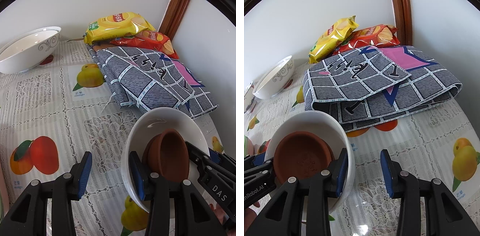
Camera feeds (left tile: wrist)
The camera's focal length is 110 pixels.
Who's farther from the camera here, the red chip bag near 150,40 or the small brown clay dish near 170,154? red chip bag
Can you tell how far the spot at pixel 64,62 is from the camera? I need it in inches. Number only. 8.4
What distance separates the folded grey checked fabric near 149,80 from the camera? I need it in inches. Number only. 5.4
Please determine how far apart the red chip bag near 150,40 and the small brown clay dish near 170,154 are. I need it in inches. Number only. 11.8
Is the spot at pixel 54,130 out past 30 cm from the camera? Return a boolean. false
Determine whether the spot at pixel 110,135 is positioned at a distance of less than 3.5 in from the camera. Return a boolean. false
